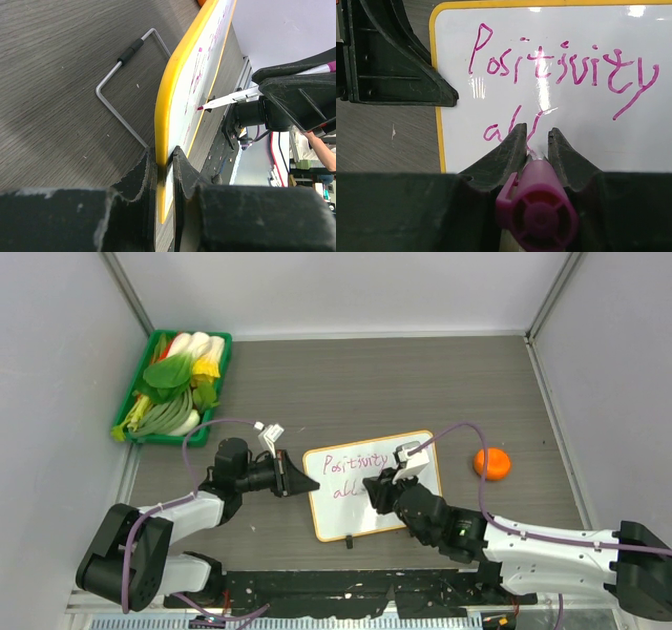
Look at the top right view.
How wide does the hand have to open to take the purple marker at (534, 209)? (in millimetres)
around 14mm

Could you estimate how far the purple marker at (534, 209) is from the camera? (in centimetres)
around 5.6cm

